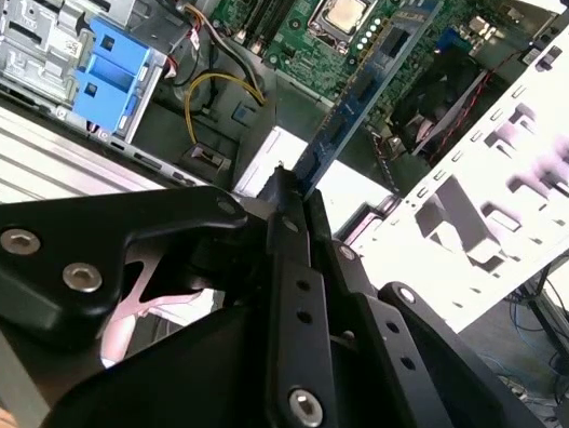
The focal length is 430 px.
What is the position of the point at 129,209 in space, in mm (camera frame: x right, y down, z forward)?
(-35, -1, 95)

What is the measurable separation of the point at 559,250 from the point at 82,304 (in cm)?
74.0

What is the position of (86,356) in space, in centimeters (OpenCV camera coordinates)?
(-3.4, 2.5, 7.1)

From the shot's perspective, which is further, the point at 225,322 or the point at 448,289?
the point at 448,289

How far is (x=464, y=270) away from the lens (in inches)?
26.84

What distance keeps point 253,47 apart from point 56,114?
216 millimetres

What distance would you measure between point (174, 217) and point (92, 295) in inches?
1.31

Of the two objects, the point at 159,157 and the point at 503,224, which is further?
the point at 503,224

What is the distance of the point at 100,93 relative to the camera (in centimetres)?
34.4

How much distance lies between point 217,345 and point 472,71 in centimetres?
37.0

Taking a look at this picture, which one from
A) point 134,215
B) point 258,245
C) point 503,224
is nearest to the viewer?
point 134,215

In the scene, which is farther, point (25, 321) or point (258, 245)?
point (258, 245)

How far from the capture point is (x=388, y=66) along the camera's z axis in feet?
0.466

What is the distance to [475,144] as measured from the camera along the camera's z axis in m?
0.371

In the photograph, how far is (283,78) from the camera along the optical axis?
0.500 metres

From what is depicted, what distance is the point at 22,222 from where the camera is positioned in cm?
7.6

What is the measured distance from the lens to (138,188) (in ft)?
1.963

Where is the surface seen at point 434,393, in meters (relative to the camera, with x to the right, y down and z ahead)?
(0.028, 0.033, 0.080)

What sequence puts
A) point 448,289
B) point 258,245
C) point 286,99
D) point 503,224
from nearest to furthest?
1. point 258,245
2. point 286,99
3. point 503,224
4. point 448,289

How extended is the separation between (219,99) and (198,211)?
17.19 inches

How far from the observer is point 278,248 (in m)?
0.110

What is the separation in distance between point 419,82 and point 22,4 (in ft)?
1.197

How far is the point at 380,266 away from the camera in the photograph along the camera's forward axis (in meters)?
0.674
